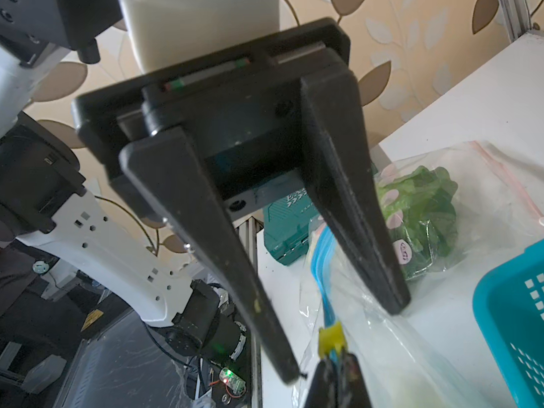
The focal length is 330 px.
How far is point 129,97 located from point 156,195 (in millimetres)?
37

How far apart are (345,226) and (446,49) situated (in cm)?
69.4

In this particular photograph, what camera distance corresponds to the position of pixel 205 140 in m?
0.13

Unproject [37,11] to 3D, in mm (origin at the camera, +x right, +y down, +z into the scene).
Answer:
(-113, -90, 185)

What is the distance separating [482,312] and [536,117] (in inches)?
14.33

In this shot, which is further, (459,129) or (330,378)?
(459,129)

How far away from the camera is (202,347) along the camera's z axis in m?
0.54

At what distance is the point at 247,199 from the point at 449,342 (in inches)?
13.01

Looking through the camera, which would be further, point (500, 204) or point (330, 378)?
point (500, 204)

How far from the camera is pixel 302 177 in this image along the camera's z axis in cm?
16.2

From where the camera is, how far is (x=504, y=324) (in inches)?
9.94

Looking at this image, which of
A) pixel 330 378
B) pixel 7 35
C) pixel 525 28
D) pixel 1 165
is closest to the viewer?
pixel 330 378

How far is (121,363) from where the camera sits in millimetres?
834

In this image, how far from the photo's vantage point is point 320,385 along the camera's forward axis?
0.08 meters

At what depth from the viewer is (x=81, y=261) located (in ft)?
1.42

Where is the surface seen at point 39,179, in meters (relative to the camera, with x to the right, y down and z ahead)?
(-0.230, -0.025, 0.387)

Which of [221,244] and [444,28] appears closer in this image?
[221,244]

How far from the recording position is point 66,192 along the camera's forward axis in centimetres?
40.9

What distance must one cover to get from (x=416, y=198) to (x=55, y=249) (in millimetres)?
409

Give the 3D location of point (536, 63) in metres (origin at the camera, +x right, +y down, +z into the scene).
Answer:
(0.467, -0.232, 0.507)

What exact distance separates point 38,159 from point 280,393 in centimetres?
39.5

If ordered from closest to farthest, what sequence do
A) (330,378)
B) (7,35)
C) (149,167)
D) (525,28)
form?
(330,378) → (149,167) → (7,35) → (525,28)

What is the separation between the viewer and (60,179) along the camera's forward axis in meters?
0.40
